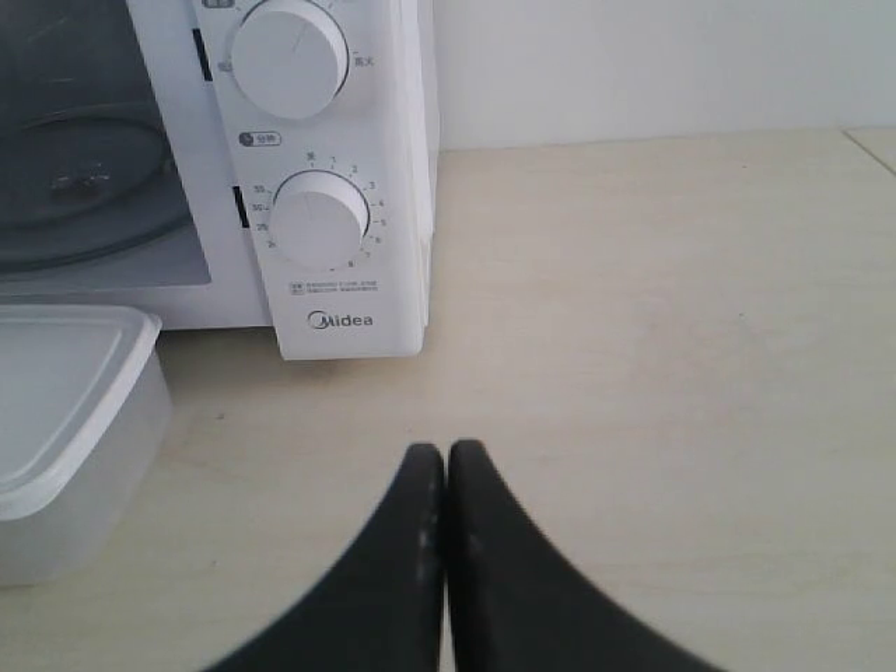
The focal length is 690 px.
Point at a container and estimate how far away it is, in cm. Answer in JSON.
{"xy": [86, 402], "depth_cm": 31.8}
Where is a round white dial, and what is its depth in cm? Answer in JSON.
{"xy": [287, 49], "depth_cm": 27.7}
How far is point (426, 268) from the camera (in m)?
0.412
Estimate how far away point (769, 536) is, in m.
0.304
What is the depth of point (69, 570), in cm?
31.1
